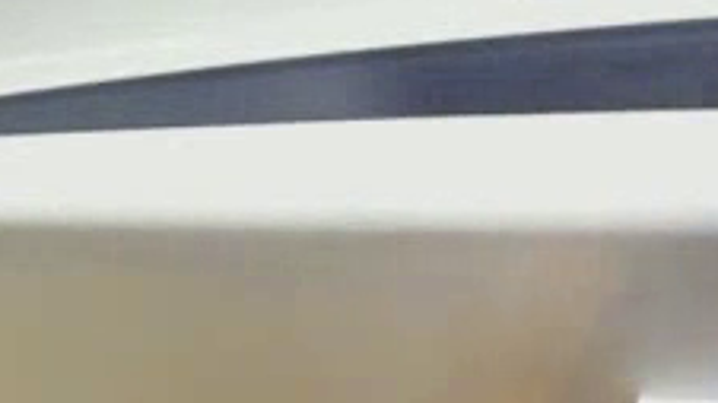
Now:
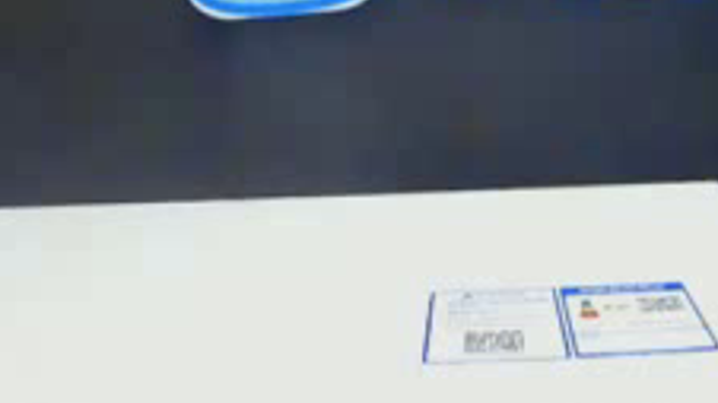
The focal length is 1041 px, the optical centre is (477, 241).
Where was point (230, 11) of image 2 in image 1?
out of view
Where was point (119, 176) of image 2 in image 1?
out of view
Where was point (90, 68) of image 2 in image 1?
out of view
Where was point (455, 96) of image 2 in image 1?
out of view
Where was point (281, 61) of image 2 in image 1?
out of view
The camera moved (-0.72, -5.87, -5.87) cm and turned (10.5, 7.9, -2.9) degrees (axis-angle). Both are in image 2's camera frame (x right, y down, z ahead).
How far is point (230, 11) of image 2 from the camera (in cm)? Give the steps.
In image 1: out of view, so can't triangulate
Depth by eye ≈ 54.7 cm
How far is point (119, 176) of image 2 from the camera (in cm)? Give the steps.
In image 1: out of view, so can't triangulate
Depth by eye ≈ 58.1 cm
